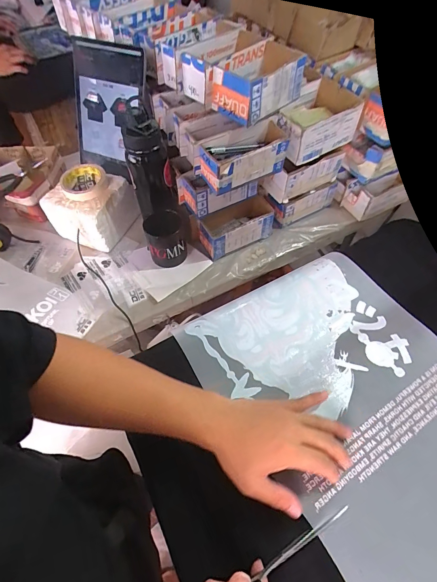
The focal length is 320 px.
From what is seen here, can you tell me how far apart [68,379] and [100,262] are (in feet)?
1.505

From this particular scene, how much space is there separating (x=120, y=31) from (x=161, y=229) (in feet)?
1.324

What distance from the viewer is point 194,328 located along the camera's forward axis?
1.572 ft

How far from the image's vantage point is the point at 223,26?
2.194ft

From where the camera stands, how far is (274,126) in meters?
0.621

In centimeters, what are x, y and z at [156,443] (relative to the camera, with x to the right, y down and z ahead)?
(-6.7, 16.6, 35.0)

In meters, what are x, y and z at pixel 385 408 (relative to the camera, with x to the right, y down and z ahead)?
(0.215, 0.152, 0.414)

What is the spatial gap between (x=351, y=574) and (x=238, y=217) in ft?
2.079

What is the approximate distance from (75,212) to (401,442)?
0.675 m

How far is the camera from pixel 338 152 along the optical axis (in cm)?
68.4

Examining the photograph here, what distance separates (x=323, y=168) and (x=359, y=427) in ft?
1.709

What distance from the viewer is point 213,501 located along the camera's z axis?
0.349 meters

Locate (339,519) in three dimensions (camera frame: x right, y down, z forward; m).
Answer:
(0.129, 0.245, 0.344)

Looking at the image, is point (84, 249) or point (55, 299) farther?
point (84, 249)

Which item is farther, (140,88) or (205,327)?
(140,88)

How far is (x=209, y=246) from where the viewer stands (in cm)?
71.5

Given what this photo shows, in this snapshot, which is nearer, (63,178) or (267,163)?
(267,163)

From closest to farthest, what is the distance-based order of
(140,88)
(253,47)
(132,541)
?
1. (132,541)
2. (253,47)
3. (140,88)

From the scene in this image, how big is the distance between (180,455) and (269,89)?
575mm

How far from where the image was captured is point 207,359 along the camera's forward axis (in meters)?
0.454

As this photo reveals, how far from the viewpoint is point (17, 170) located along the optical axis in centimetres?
71.4

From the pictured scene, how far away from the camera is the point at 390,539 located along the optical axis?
339 millimetres

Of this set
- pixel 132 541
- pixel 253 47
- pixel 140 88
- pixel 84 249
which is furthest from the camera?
pixel 84 249
